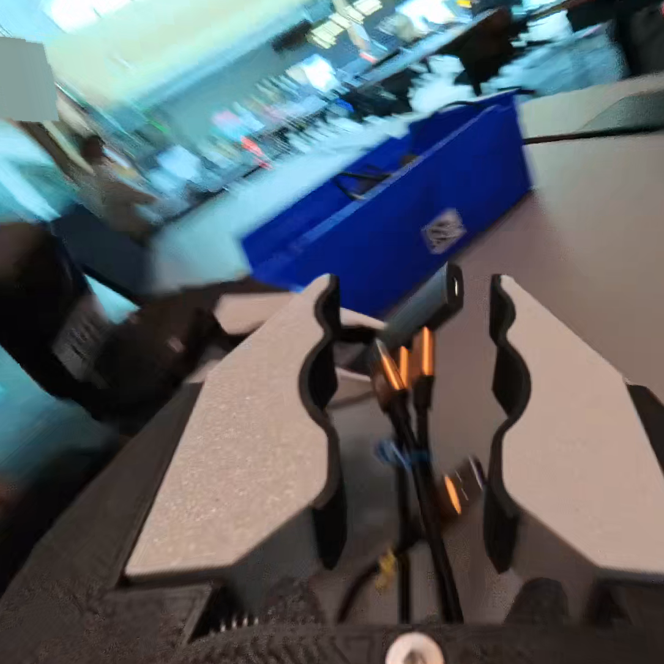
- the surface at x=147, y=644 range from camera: 6.0 cm
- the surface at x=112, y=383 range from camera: 27.4 cm
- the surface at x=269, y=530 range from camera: 6.9 cm
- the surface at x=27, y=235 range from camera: 22.7 cm
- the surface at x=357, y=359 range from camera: 25.2 cm
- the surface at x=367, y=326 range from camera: 24.5 cm
